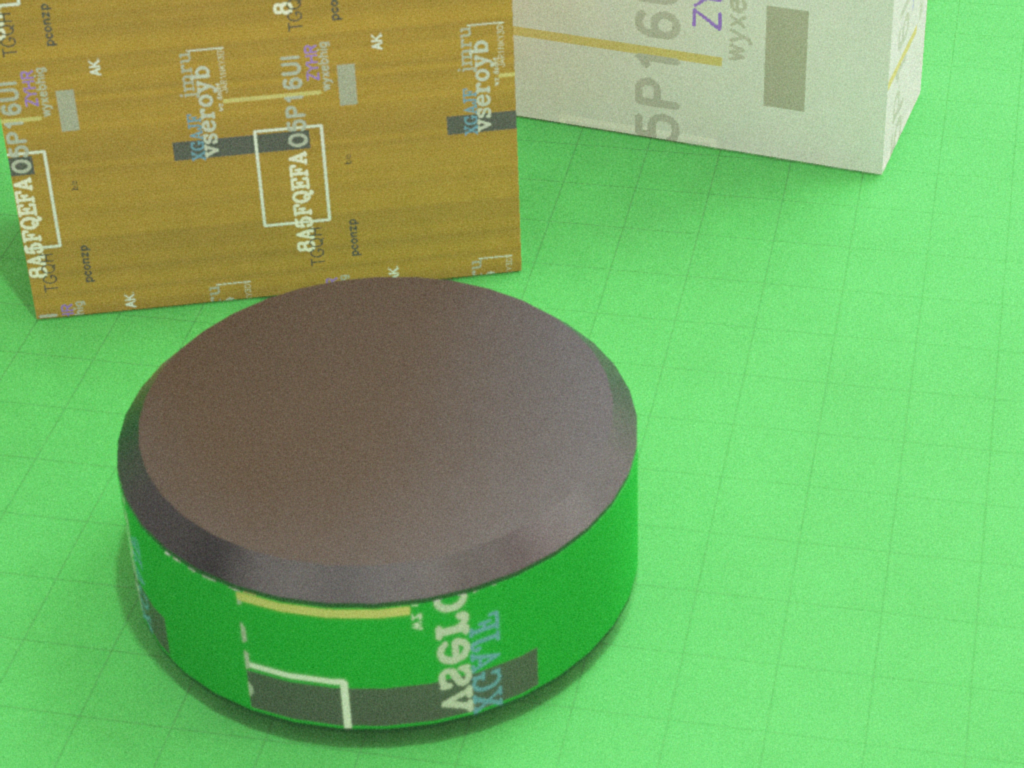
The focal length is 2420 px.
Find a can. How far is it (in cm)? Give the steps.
Location: (381, 503)
Edges: (122, 505), (637, 505)
Size in the image = 637 - 122 = 515 px
True size ≈ 8.2 cm
Distance from the camera = focal length · true size / size in the image = 2420 · 8.2 / 515 = 38.5 cm
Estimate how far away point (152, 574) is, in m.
0.382
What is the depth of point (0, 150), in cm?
53.0
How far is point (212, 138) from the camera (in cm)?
45.8
